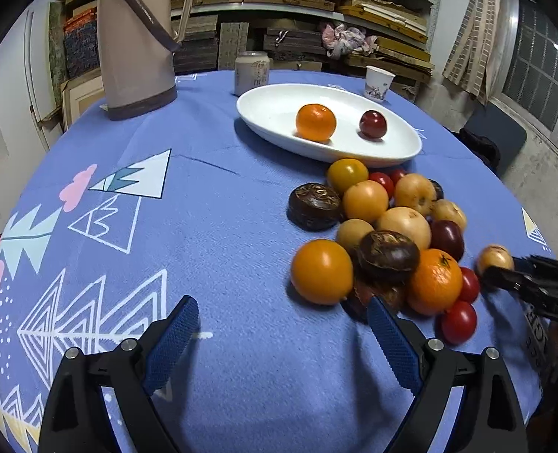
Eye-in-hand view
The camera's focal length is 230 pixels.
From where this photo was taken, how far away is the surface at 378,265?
12.0 cm
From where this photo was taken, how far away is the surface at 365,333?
12.5 cm
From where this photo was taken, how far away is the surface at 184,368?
10.3 cm
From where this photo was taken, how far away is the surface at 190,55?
97.5 cm
